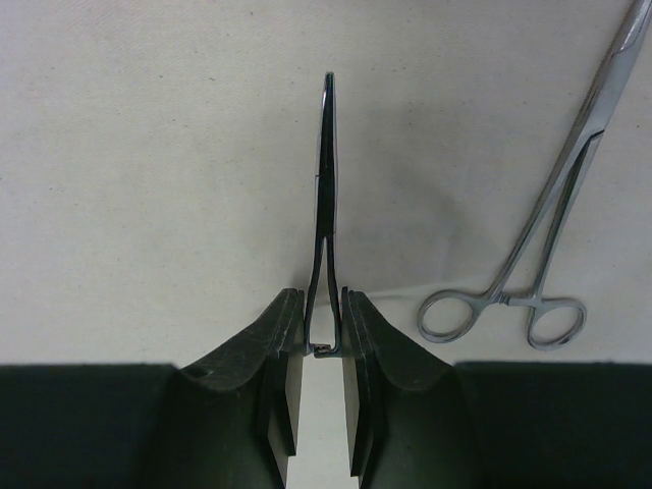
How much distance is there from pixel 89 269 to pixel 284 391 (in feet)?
0.387

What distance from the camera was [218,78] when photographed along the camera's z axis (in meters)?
0.111

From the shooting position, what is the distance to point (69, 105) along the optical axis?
4.54 inches

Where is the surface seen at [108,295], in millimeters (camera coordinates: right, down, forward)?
(-86, 21, 159)

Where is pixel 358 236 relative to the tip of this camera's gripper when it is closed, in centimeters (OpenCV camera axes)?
(1.5, -2.1, -0.7)

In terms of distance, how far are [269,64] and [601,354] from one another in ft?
0.606

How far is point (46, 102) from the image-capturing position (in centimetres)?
11.5

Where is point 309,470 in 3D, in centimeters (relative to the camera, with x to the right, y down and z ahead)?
(-0.9, 13.8, 24.2)

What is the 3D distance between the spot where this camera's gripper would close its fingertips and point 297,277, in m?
0.010

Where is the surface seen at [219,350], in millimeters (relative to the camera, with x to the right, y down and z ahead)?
(-23, 23, 87)

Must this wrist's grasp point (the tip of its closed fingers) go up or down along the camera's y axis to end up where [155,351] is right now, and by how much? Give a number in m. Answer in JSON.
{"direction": "down", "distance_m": 0.030}

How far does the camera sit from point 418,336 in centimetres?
17.2

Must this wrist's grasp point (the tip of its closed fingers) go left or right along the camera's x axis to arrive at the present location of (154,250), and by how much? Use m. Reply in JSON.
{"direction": "left", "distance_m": 0.059}

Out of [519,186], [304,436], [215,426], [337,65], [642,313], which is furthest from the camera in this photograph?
[304,436]

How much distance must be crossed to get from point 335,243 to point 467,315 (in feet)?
0.215

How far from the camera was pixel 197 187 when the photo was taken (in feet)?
0.430

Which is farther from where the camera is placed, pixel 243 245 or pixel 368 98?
pixel 243 245

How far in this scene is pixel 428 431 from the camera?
37 mm

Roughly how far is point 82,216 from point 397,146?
109 millimetres

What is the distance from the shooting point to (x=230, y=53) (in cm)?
10.7

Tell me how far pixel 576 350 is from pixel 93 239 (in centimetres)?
20.5

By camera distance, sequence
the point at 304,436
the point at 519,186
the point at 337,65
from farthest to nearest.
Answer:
the point at 304,436, the point at 519,186, the point at 337,65

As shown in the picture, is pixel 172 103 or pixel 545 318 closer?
pixel 172 103

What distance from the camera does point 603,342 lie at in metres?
0.175

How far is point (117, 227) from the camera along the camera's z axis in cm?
14.0

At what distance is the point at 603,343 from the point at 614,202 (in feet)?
0.249
